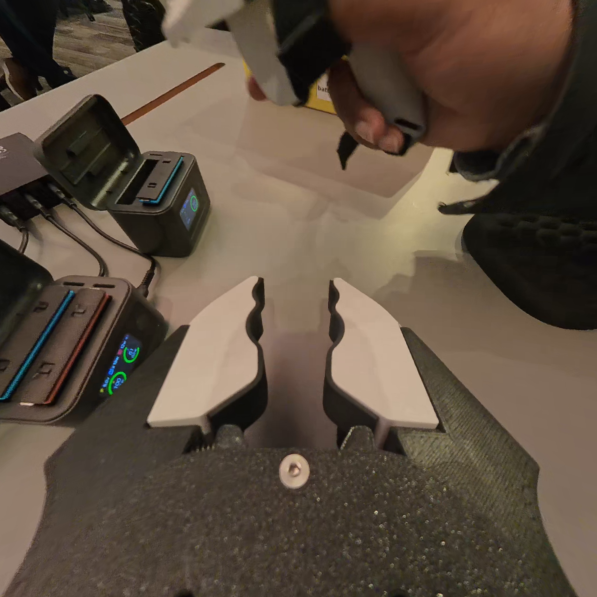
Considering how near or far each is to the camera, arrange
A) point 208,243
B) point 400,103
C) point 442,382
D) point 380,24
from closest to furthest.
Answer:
point 442,382
point 380,24
point 400,103
point 208,243

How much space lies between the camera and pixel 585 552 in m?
0.122

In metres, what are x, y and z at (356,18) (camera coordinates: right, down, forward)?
(0.023, -0.111, 0.099)

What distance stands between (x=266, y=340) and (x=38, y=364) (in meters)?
0.114

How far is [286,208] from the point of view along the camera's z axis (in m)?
0.249

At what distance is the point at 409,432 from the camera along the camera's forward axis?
0.060 metres

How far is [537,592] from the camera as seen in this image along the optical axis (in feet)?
0.122

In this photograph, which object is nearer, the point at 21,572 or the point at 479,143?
the point at 21,572

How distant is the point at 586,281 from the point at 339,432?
0.683 ft

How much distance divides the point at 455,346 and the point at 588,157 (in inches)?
4.67

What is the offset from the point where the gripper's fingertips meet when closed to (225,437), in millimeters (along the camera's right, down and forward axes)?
(-16, 41, -86)

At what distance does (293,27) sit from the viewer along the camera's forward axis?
0.100m

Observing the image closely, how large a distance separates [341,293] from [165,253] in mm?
168

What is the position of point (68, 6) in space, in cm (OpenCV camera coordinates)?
(-274.9, -348.4, 299.0)

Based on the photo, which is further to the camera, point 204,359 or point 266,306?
point 266,306

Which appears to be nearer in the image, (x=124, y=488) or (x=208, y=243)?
(x=124, y=488)

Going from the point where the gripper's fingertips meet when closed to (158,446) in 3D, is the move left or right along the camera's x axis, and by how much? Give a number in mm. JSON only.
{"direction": "left", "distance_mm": 30}

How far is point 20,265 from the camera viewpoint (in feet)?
0.434

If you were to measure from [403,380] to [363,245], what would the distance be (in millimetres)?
171

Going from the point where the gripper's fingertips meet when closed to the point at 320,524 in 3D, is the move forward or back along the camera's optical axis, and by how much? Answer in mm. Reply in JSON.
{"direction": "back", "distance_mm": 101}

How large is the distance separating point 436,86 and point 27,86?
260.5cm

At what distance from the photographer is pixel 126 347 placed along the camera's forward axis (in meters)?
0.140

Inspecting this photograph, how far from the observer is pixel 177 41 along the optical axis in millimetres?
126

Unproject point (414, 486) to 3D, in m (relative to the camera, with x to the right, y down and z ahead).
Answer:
(0.022, 0.035, 0.047)

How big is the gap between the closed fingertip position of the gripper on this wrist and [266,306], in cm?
5.6

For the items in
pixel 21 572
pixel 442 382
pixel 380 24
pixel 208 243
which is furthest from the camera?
pixel 208 243

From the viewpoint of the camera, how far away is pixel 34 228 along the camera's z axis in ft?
0.756
